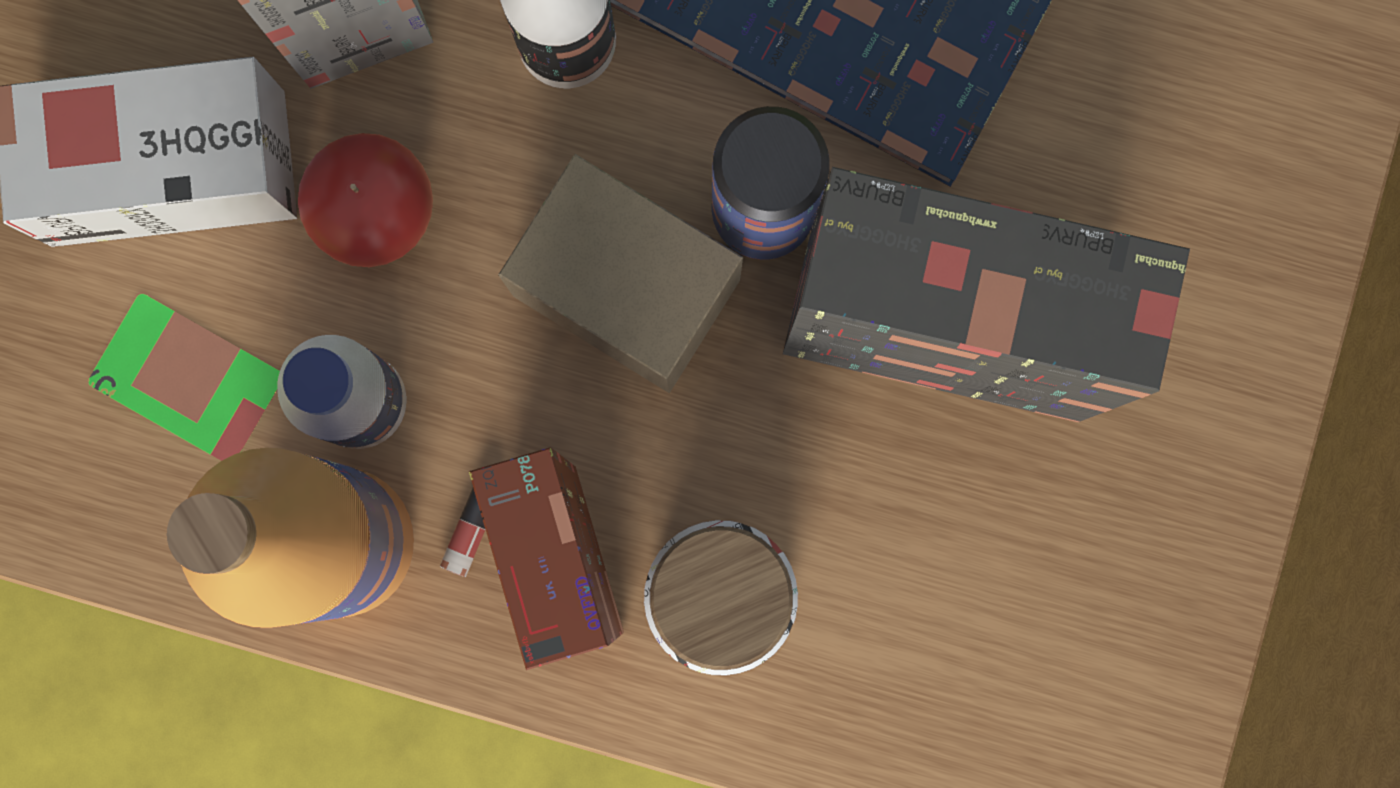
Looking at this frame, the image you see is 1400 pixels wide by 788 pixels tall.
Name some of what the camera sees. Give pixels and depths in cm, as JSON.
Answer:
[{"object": "box", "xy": [622, 273], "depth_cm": 105.1}]

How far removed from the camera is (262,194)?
1065 millimetres

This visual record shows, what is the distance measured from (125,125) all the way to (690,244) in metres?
0.28

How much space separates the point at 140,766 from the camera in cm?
185.9

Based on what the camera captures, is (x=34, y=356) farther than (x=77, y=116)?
Yes

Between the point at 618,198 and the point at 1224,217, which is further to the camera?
the point at 1224,217

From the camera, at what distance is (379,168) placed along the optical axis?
1.08 meters

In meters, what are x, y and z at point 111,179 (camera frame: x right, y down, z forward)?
(-0.280, -0.102, 1.063)

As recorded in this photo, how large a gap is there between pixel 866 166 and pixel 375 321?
0.863ft

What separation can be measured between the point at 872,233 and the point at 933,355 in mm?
80

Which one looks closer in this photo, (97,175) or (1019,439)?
(97,175)

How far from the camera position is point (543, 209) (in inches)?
41.49

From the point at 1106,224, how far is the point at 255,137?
428 millimetres

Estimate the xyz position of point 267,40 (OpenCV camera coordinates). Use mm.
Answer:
(-222, -182, 1150)

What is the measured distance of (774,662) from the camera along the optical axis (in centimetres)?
112.5

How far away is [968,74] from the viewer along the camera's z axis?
1129 millimetres

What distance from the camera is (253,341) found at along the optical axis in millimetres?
1138

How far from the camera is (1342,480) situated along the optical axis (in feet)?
5.09
